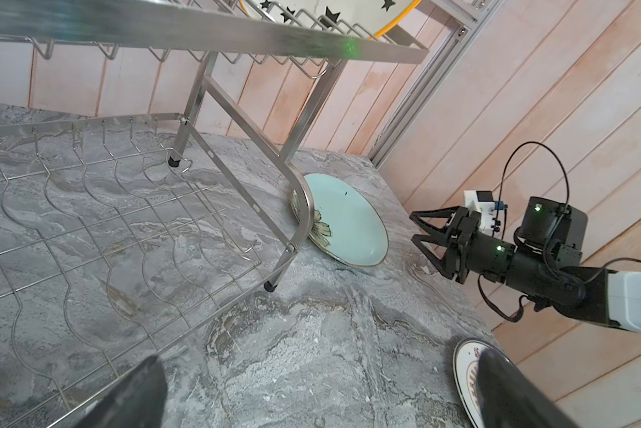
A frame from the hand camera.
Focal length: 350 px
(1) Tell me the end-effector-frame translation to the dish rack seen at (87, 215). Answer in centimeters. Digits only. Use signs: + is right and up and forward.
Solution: (-26.5, -13.2, 26.6)
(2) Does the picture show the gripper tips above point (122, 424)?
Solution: yes
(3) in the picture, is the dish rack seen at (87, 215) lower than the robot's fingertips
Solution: no
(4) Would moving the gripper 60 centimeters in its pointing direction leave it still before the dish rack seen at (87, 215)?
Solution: no
